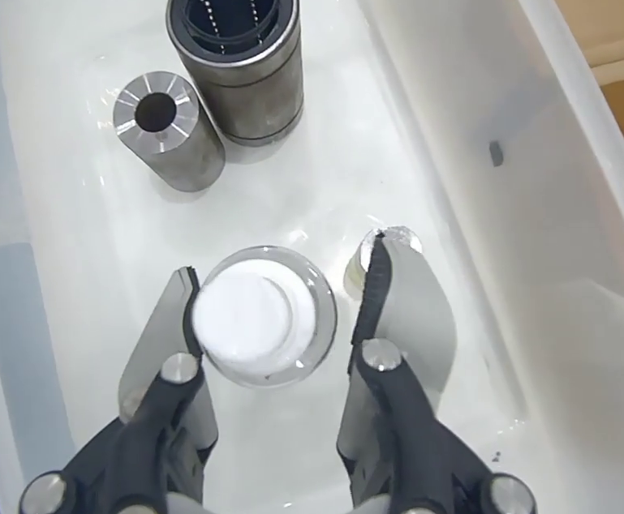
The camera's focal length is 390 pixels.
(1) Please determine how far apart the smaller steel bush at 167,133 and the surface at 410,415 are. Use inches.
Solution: 5.7 in
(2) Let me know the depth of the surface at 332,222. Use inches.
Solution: 8.2 in
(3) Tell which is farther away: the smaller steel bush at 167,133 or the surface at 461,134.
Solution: the surface at 461,134
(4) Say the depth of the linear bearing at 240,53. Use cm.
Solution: 14.8 cm
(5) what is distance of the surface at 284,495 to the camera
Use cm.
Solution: 18.9 cm
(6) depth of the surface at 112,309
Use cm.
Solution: 20.0 cm
